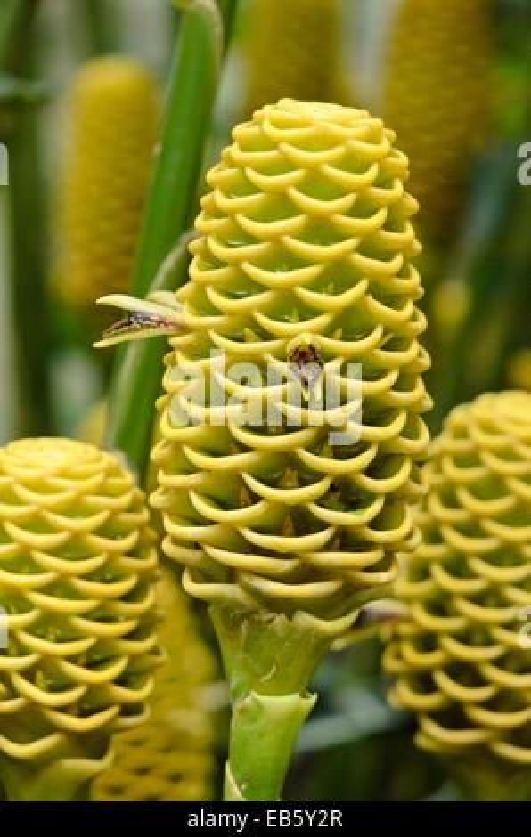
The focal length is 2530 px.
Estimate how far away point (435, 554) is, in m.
0.935
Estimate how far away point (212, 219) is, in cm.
81.3
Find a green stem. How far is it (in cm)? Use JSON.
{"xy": [266, 695], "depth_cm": 85.0}
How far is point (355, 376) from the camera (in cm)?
80.4
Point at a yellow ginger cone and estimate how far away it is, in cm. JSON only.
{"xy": [312, 453], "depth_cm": 80.7}
